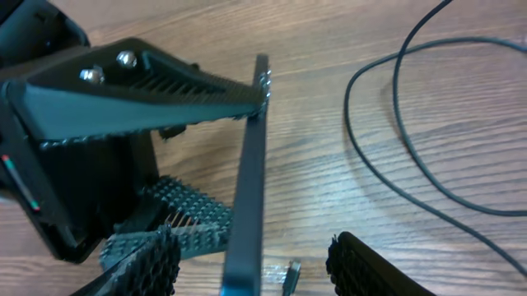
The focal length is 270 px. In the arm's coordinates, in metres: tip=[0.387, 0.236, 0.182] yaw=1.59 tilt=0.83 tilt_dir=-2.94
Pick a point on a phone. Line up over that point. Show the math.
Phone: pixel (248, 165)
Going straight down, the gripper lands at: (260, 245)
Offset right in the picture: about 0.000 m
Offset up in the picture: about 0.023 m
Picture right, in the arm's axes = (cos(yaw), sin(yaw)) = (cos(1.59), sin(1.59)) = (-0.019, 1.000)
Picture up, in the arm's axes = (-sin(yaw), cos(yaw)) = (-1.000, -0.019)
Move = offset right * picture right + offset up * picture up = 0.000 * (-0.019, 1.000) + 0.023 * (-1.000, -0.019) = (-0.023, 0.000) m
Target = tip + move = (0.387, 0.236) + (-0.023, 0.000) = (0.364, 0.236) m
Length of the move = sqrt((-0.023)^2 + 0.000^2) = 0.023 m
Lined up before moving (within 0.02 m)? 0.023 >= 0.02, so no
